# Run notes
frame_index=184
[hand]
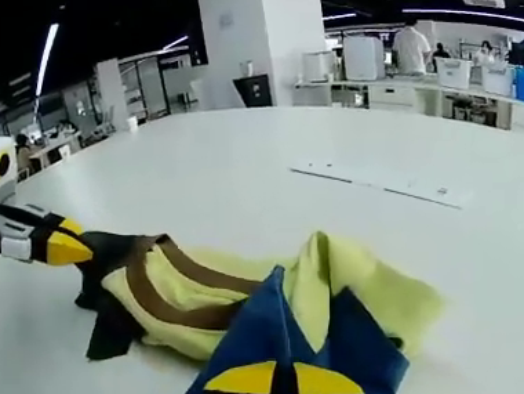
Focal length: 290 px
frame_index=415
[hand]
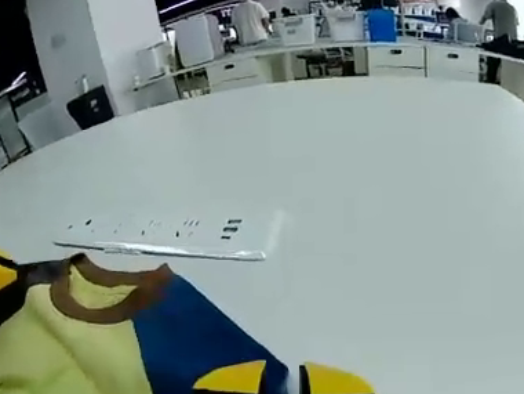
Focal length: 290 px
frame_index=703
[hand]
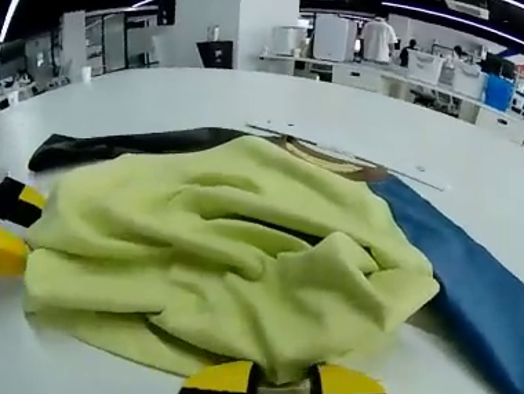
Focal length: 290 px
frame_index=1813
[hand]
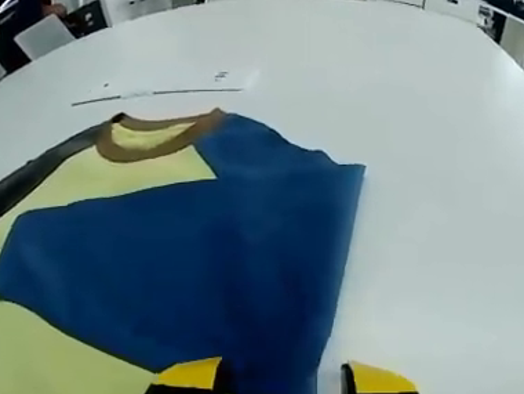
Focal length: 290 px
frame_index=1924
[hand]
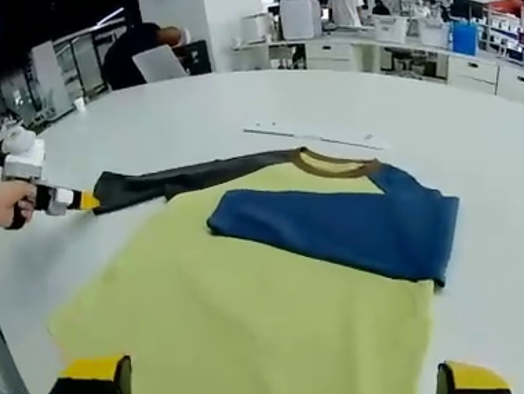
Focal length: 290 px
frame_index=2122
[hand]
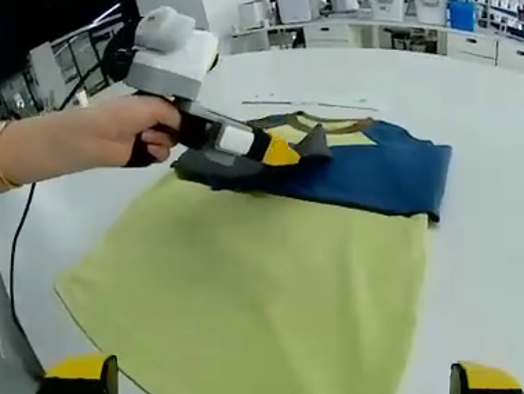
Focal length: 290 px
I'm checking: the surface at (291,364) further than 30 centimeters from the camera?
No.
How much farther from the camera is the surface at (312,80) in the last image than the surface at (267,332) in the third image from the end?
52.4 centimeters.
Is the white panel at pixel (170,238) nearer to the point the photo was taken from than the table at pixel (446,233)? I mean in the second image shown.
No.
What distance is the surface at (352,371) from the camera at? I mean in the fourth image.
~9.0 centimeters.
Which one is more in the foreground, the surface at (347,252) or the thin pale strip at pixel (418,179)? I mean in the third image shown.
The surface at (347,252).
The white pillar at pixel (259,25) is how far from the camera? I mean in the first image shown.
~243.2 centimeters.
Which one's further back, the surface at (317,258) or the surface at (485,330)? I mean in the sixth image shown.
The surface at (317,258).
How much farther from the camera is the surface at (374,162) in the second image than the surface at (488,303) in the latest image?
12.6 centimeters.
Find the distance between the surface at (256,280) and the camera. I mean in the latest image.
~23.4 centimeters.
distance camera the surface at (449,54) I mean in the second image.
~144.8 centimeters.
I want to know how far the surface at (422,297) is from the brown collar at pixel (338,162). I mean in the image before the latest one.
~25.6 centimeters.
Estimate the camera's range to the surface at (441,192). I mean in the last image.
~25.3 centimeters.
